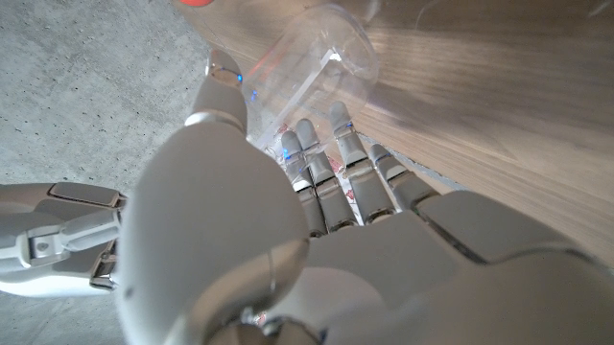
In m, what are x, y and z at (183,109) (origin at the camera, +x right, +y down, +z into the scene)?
(-0.415, -0.220, 0.746)

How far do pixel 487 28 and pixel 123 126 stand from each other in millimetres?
885

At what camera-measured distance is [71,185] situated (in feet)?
0.660

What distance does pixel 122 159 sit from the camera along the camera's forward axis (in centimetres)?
72.3

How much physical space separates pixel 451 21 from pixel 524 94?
4.6 cm

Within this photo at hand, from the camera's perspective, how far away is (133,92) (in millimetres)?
656

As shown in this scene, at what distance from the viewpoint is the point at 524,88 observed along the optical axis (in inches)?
3.78

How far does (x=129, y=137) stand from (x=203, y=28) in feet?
1.409

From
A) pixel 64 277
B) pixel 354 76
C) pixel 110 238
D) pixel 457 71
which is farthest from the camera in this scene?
pixel 110 238

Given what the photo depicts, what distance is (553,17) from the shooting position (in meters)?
0.072

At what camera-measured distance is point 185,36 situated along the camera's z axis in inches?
25.90

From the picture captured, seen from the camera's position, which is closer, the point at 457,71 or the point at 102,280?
the point at 457,71

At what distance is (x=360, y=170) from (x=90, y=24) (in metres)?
0.796

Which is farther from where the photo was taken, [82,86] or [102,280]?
[82,86]

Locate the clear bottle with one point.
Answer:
(321, 52)

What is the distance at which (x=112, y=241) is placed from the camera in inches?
7.56

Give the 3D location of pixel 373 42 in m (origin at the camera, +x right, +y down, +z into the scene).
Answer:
(0.047, -0.082, 0.141)

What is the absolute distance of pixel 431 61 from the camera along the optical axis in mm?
121
